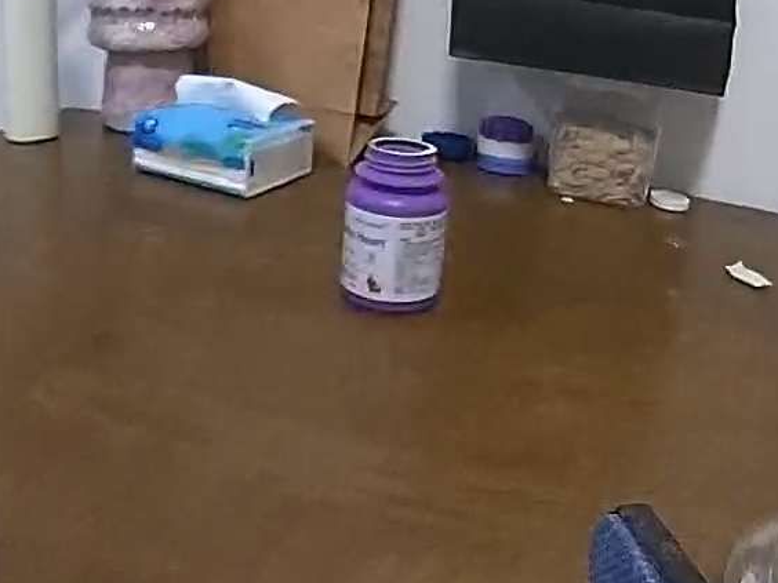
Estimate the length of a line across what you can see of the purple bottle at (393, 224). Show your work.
Physical span ≈ 6.3 cm
Edge pixels: (344, 221), (447, 228)
Span in pixels = √((447 − 344)² + (228 − 221)²) = 103 px
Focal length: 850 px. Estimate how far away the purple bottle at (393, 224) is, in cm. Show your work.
Distance from the camera = focal length × physical span ÷ span in pixels = 850 × 6.3 ÷ 103 = 52.0 cm
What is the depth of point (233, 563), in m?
0.32
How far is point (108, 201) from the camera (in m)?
0.70
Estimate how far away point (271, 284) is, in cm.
56.0
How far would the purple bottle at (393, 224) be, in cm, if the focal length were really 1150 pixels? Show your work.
Distance from the camera = focal length × physical span ÷ span in pixels = 1150 × 6.3 ÷ 103 = 70.3 cm
